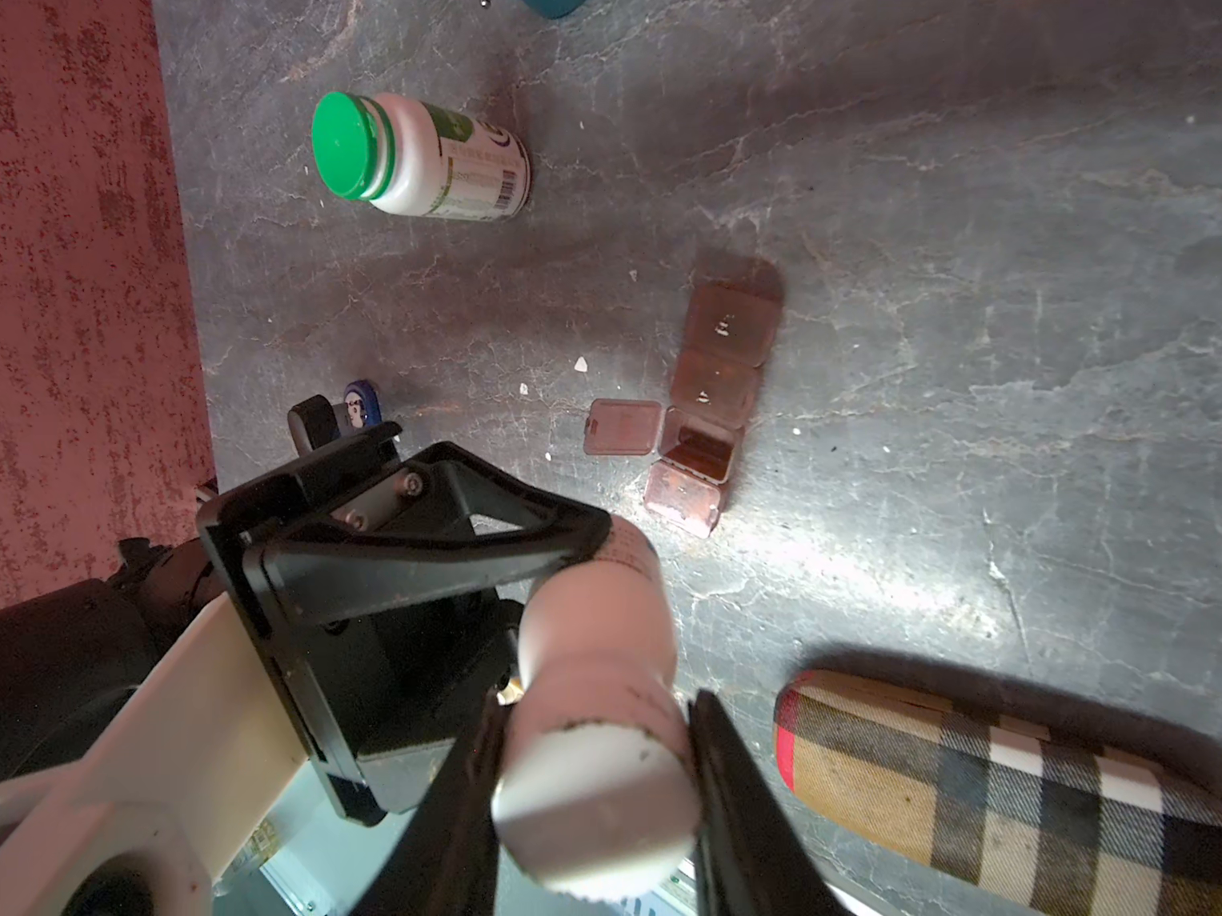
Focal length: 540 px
Operator: From which side should air be blown at the lid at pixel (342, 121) to move it toward the photo's middle, right or left?
Robot: left
Operator: If the lid had to be moved to sit on the centre marker, should it go left or right?
Robot: right
